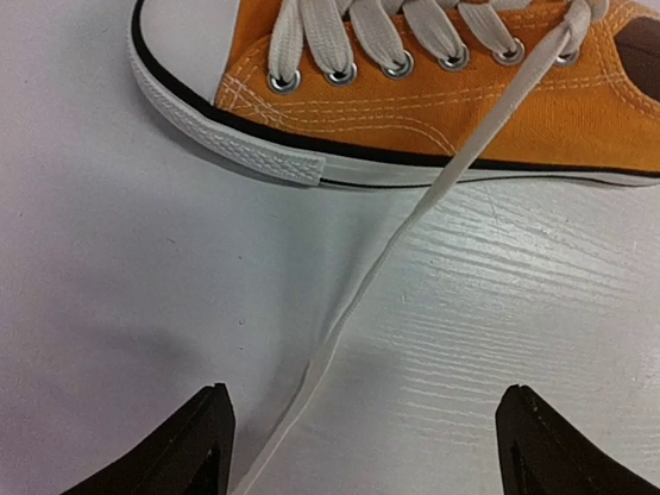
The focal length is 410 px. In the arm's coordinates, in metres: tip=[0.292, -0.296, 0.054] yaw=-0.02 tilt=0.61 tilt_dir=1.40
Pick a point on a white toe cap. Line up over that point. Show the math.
White toe cap: pixel (188, 12)
Spot straight below the gripper: (357, 360)
Offset right in the picture ~ -0.057 m
Offset up in the picture ~ 0.113 m
Picture right, in the arm's axes = (cos(yaw), sin(yaw)) = (cos(-0.02), sin(-0.02)) = (1.000, -0.020)
Picture up, in the arm's axes = (-sin(yaw), cos(yaw)) = (0.020, 1.000)
Move = offset right * picture right + offset up * picture up = -0.057 * (1.000, -0.020) + 0.113 * (0.020, 1.000) = (-0.055, 0.114) m
New position = tip + move = (0.292, -0.296) + (-0.055, 0.114) = (0.237, -0.182) m
Length of the move = sqrt((-0.055)**2 + 0.114**2) = 0.127 m
Lined up before the move (within 0.02 m)? 0.127 >= 0.02, so no
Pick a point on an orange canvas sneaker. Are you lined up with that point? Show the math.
Orange canvas sneaker: pixel (315, 63)
Spot straight below the gripper: (357, 360)
Offset right in the picture ~ -0.015 m
Offset up in the picture ~ 0.095 m
Picture right, in the arm's axes = (cos(yaw), sin(yaw)) = (cos(-0.02), sin(-0.02)) = (1.000, -0.020)
Picture up, in the arm's axes = (-sin(yaw), cos(yaw)) = (0.020, 1.000)
Move = offset right * picture right + offset up * picture up = -0.015 * (1.000, -0.020) + 0.095 * (0.020, 1.000) = (-0.013, 0.095) m
New position = tip + move = (0.292, -0.296) + (-0.013, 0.095) = (0.279, -0.201) m
Length of the move = sqrt((-0.013)**2 + 0.095**2) = 0.096 m
Lined up (within 0.02 m)? 0.096 >= 0.02, so no
